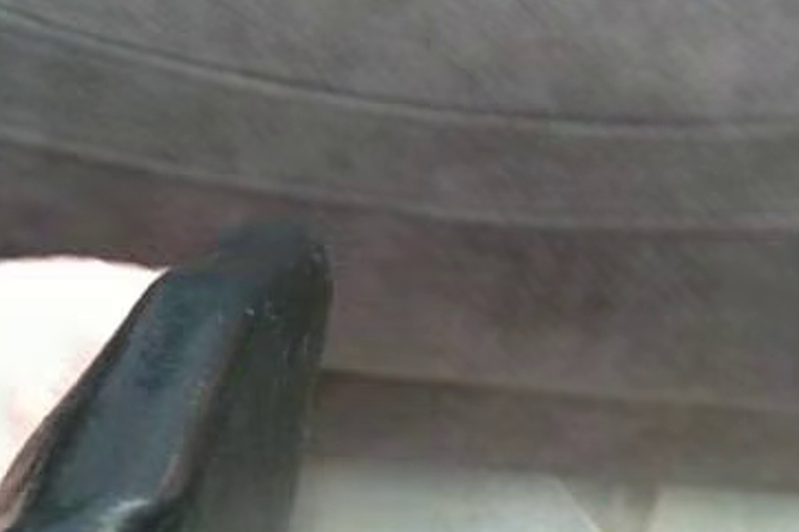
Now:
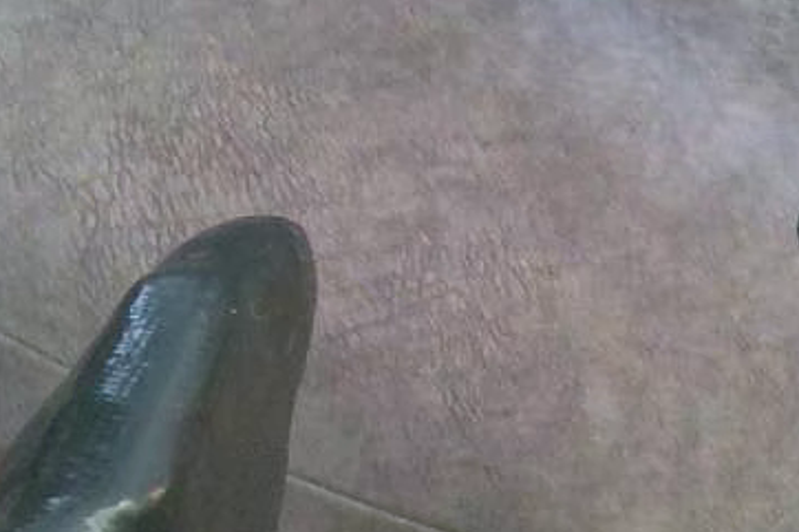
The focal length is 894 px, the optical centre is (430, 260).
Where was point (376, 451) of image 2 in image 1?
[457, 54]
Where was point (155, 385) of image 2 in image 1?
on the gripper
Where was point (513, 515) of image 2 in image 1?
[598, 82]
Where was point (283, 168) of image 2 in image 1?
out of view
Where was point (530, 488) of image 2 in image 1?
[608, 52]
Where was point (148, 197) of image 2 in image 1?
out of view
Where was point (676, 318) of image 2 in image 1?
out of view
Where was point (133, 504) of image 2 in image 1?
on the gripper
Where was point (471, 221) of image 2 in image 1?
out of view
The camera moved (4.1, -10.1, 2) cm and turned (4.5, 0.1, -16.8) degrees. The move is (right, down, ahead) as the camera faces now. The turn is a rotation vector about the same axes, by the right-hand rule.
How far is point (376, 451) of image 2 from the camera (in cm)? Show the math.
Same point in image 1: (457, 54)
Lens distortion: small
With the camera's turn undone = (457, 54) rotated by (-4.5, -0.1, 16.8) degrees = (503, 142)
Shift in y = 142 − 451 = -309 px
Pixels from centre = 142 − 260 = -118 px
Depth = (focal length × move down − pixels from centre × move ahead) / shift = (894 × (-10.1) − (-118) × 2) / (-309) = (-9029.4 − (-236)) / (-309) = -8793.4 / (-309) = 28.5 cm
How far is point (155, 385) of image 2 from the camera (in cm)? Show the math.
Same point in image 1: it moves with the camera, so can't triangulate
Depth ≈ 6.1 cm
